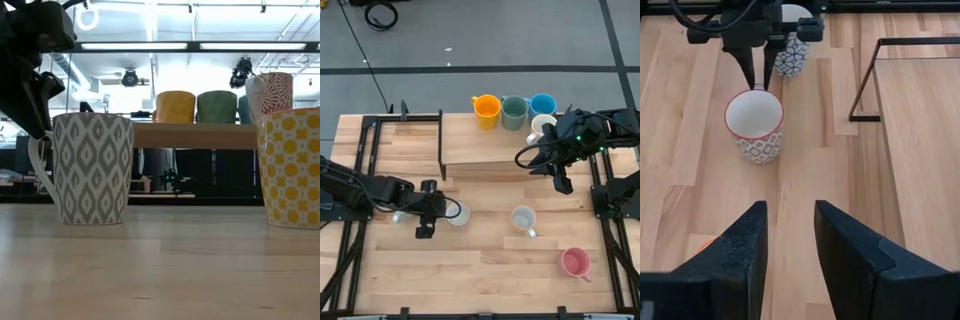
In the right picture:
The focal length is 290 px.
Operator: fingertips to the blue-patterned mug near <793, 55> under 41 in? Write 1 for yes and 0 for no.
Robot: 1
